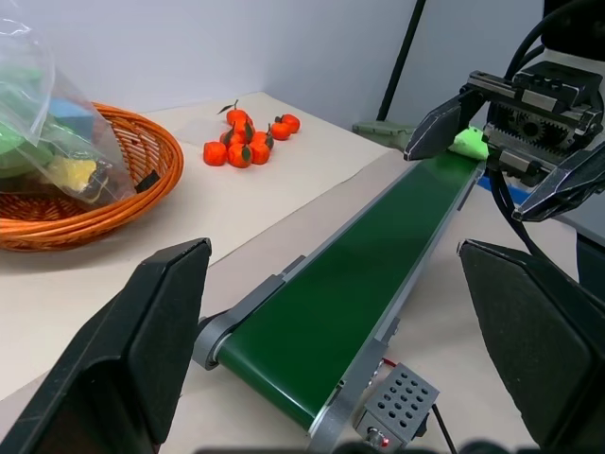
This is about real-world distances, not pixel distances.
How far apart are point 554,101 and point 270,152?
20.44 inches

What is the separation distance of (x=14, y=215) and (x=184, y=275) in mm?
382

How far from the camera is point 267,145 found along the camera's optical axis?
64.3cm

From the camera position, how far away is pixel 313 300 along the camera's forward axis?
11.79 inches

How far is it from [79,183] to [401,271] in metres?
0.315

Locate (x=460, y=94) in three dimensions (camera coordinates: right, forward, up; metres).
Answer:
(0.098, 0.227, 0.083)

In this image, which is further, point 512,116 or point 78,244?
point 78,244

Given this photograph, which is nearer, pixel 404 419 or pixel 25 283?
pixel 404 419

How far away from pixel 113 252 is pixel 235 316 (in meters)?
0.193

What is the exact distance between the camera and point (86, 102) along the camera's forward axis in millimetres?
402

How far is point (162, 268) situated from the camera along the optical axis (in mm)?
76

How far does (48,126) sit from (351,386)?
34.4 cm

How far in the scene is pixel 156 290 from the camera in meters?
0.070

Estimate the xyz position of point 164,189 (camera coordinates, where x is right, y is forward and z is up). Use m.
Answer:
(-0.146, 0.394, 0.042)

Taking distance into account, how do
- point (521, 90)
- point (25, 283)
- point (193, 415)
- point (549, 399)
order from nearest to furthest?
point (549, 399) < point (521, 90) < point (193, 415) < point (25, 283)

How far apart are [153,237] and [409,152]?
0.314m

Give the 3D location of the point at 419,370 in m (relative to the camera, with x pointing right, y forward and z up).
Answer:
(0.108, 0.341, -0.130)

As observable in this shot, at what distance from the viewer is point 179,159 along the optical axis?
0.437 meters

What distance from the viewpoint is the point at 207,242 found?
0.321ft

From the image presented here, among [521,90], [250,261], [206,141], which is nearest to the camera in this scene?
[521,90]

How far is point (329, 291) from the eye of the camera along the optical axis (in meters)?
0.311

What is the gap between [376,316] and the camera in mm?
298
